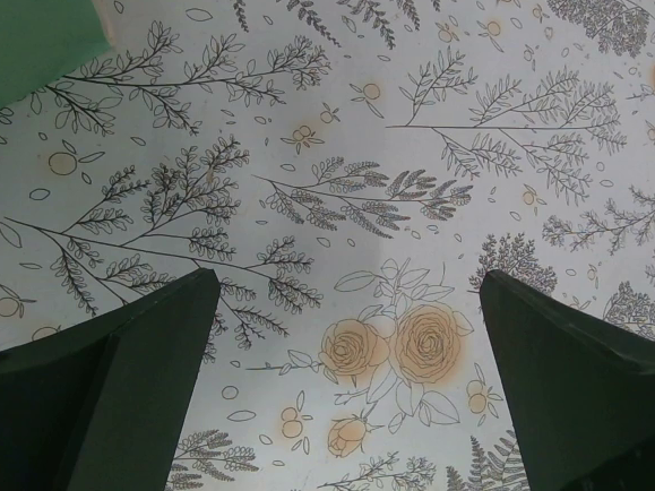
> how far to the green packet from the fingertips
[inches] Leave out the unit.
4.9
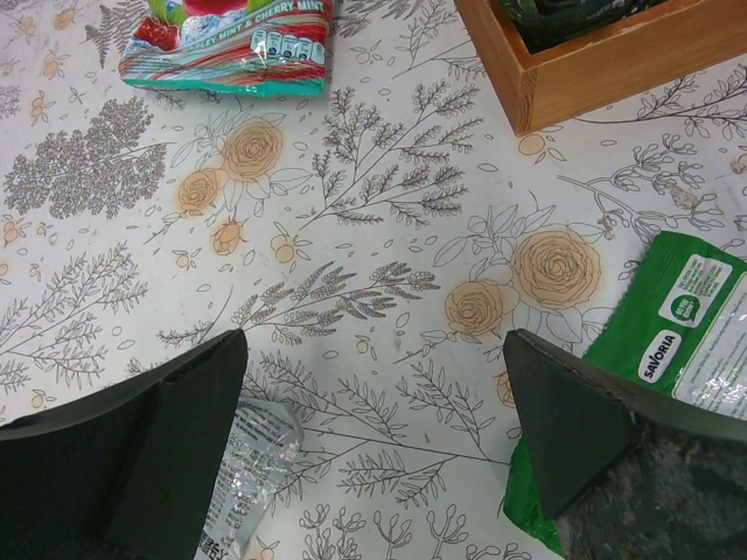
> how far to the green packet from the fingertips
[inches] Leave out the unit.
4.7
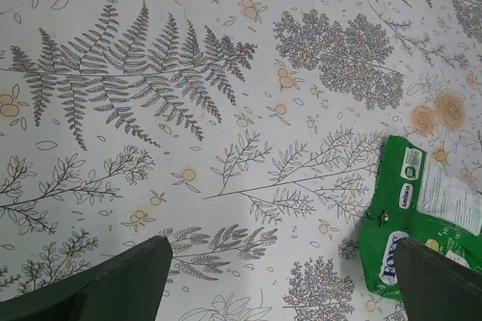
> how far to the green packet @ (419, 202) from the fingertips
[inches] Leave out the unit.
7.3
